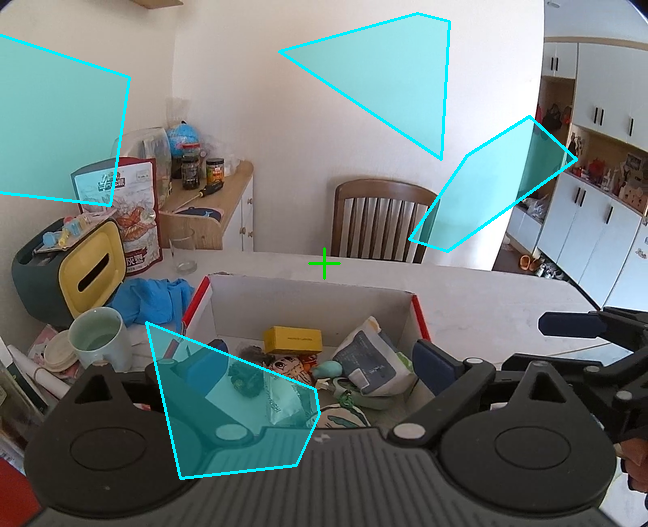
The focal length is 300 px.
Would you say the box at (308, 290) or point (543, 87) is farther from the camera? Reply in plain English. Point (543, 87) is farther.
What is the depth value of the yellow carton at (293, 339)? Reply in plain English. 38 centimetres, roughly.
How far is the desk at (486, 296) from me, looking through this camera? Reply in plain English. Estimated at 59 centimetres.
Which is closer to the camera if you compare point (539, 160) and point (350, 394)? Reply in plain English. I'd say point (350, 394).
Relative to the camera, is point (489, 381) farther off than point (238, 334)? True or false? False.
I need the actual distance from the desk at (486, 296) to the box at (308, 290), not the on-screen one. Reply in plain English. About 43 centimetres, straight-line.
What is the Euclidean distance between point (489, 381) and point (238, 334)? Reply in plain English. The distance is about 40 centimetres.
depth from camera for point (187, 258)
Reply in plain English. 55 centimetres, roughly.
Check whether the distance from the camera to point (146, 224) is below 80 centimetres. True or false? True.
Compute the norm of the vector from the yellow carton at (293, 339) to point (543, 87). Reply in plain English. Around 351 centimetres.
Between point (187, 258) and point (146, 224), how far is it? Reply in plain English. approx 11 centimetres
